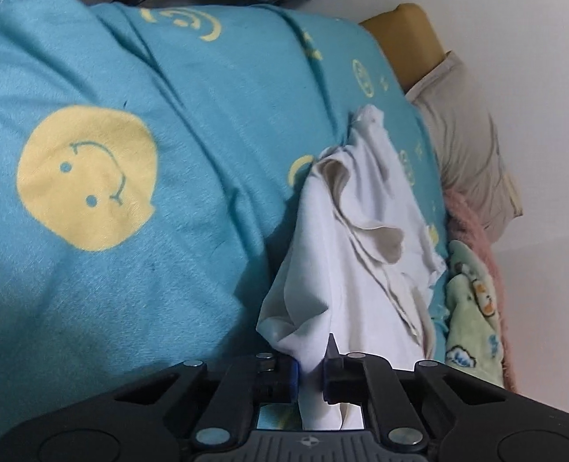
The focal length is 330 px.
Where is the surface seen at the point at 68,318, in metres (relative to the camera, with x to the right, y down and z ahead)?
(-0.082, 0.030, 0.100)

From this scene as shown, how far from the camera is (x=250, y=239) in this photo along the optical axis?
190 mm

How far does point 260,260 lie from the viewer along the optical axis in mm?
193

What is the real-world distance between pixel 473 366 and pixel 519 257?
2.893 ft

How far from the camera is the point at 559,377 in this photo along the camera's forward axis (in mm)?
671

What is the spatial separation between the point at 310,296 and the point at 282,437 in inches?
4.08

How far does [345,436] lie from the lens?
57mm

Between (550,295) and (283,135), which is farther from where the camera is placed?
(550,295)

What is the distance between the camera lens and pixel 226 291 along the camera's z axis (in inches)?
6.57

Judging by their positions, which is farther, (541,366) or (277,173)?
(541,366)

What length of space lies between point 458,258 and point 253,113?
734 millimetres

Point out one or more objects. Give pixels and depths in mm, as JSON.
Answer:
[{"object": "beige pillow", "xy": [462, 140], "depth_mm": 886}, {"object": "pale green printed cloth", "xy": [471, 307], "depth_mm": 655}, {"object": "white garment", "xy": [343, 237], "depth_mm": 233}, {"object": "turquoise sheet", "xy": [100, 263], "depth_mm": 117}]

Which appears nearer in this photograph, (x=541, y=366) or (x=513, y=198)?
(x=541, y=366)

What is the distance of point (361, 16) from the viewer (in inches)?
38.40

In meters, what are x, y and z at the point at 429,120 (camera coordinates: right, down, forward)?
(0.414, -0.331, 0.853)

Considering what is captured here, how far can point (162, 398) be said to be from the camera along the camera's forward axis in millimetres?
71

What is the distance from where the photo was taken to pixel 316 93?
1.098 ft

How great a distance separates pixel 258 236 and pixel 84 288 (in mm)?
107
